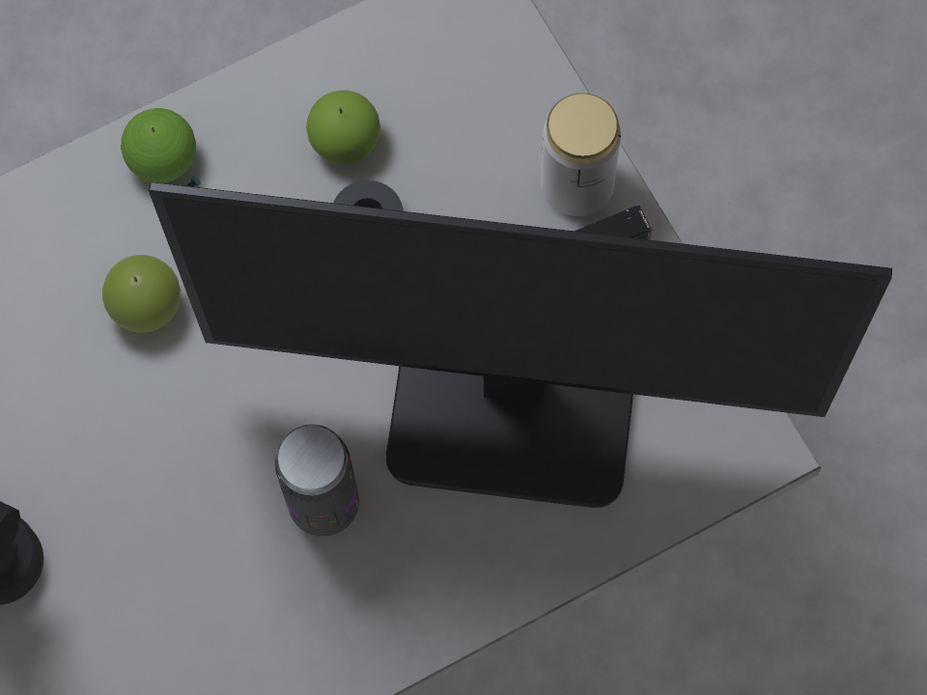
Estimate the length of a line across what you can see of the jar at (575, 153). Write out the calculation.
Physical size ≈ 6.9 cm
Edge pixels: (542, 152), (617, 156)
Apparent size = √((617 − 542)² + (156 − 152)²) = 75 px
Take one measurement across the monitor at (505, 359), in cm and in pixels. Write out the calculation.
Physical size ≈ 55.2 cm
Edge pixels: (199, 324), (833, 398)
Apparent size = √((833 − 199)² + (398 − 324)²) = 638 px
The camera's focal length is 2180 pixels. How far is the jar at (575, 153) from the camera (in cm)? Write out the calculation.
Distance from the camera = focal length × physical size ÷ apparent size = 2180 × 6.9 ÷ 75 = 200.6 cm
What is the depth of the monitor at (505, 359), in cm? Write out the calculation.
Distance from the camera = focal length × physical size ÷ apparent size = 2180 × 55.2 ÷ 638 = 188.6 cm
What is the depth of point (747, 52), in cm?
295.6
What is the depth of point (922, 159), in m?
2.900
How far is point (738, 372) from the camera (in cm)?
183.5
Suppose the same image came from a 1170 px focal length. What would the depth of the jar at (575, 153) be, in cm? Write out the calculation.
Distance from the camera = focal length × physical size ÷ apparent size = 1170 × 6.9 ÷ 75 = 107.6 cm
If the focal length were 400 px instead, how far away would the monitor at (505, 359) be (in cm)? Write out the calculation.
Distance from the camera = focal length × physical size ÷ apparent size = 400 × 55.2 ÷ 638 = 34.6 cm
